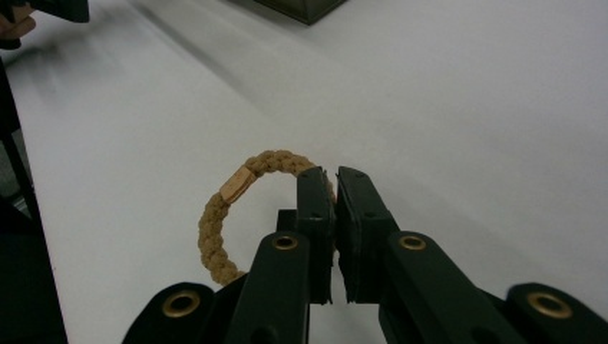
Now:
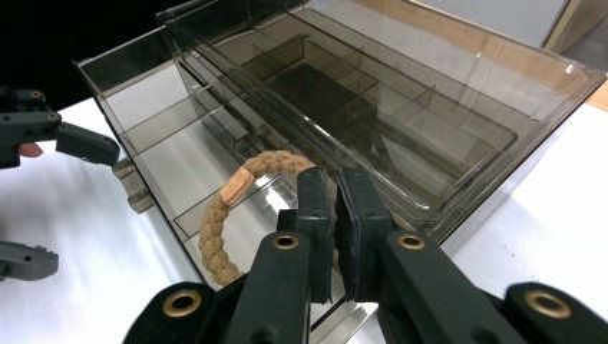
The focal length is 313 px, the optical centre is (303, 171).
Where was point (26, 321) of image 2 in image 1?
[77, 78]
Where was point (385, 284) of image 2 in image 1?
on the gripper
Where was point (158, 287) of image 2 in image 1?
[159, 48]
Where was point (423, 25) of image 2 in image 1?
out of view
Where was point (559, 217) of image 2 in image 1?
out of view
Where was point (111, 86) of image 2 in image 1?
out of view
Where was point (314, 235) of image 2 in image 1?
on the gripper
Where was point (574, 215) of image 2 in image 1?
out of view
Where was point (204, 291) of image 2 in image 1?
on the gripper
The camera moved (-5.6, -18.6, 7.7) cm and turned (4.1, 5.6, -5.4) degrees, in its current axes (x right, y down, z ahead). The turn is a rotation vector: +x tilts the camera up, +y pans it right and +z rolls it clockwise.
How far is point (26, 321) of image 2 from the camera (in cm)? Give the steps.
In image 1: (77, 78)
Lens distortion: small
With the camera's turn undone = (77, 78) rotated by (-4.1, -5.6, 5.4) degrees = (42, 72)
Disparity in y = 72 − 321 = -249 px
Pixels from centre = 72 − 171 = -99 px
Depth = (focal length × move down − pixels from centre × move ahead) ÷ disparity = (313 × (-18.6) − (-99) × 7.7) ÷ (-249) = (-5821.8 − (-762.3)) ÷ (-249) = -5059.5 ÷ (-249) = 20.3 cm
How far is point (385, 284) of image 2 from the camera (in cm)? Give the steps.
In image 1: it moves with the camera, so can't triangulate
Depth ≈ 7.2 cm
